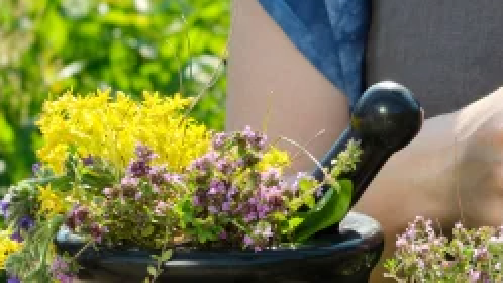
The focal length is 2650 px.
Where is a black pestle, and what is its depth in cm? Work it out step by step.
Position in the image: (376, 132)
Edge pixels: (350, 205), (405, 87)
Span in the image = √((405 − 350)² + (205 − 87)²) = 130 px
Actual span ≈ 5.4 cm
Depth = focal length × actual span ÷ span in the image = 2650 × 5.4 ÷ 130 = 110.1 cm
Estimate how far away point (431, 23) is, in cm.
147.9
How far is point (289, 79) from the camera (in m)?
1.50
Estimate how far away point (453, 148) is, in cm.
135.1
